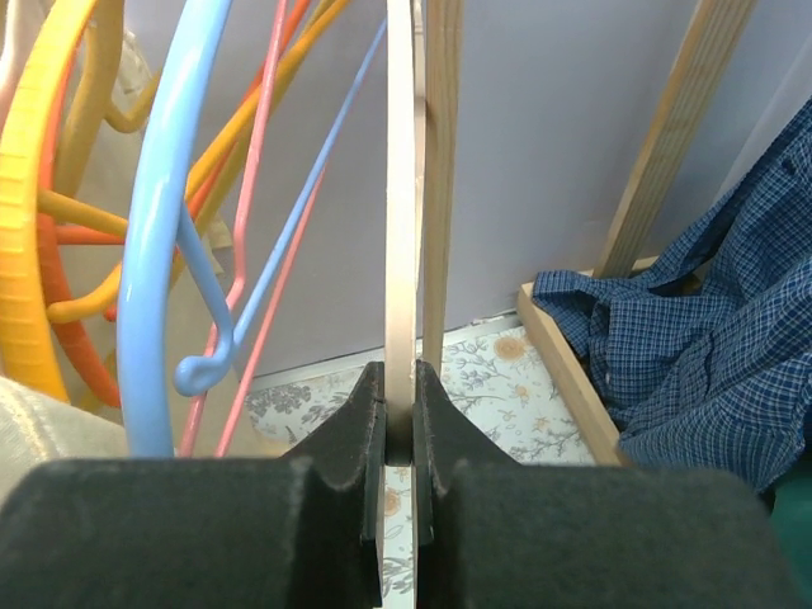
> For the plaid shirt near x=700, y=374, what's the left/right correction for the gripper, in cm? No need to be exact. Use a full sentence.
I need to move sideways to line up with the plaid shirt near x=700, y=374, and the move is 23 centimeters right.
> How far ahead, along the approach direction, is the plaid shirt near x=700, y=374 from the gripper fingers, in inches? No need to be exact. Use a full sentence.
Only counting the approach direction, the plaid shirt near x=700, y=374 is forward of the fingertip plane by 5 inches.
